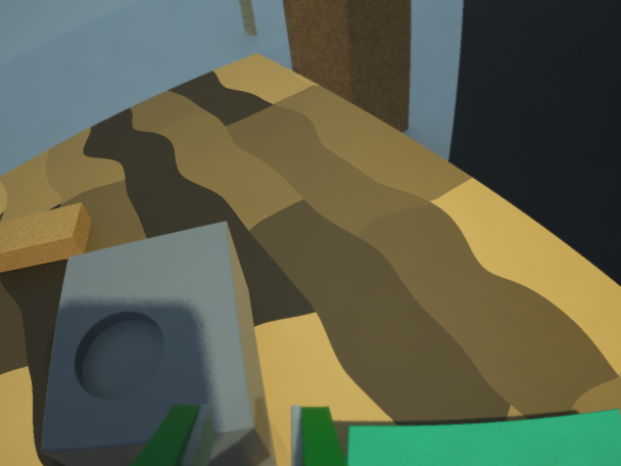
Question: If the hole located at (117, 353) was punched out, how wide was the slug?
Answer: ~0.033 m

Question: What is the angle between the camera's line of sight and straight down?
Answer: ~44 deg

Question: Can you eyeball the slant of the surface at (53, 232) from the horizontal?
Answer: ~0 deg

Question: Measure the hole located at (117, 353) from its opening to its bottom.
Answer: ~0.006 m

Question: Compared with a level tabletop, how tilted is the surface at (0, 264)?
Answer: ~90 deg

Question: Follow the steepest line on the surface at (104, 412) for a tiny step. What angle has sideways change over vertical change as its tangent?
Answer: ~90 deg

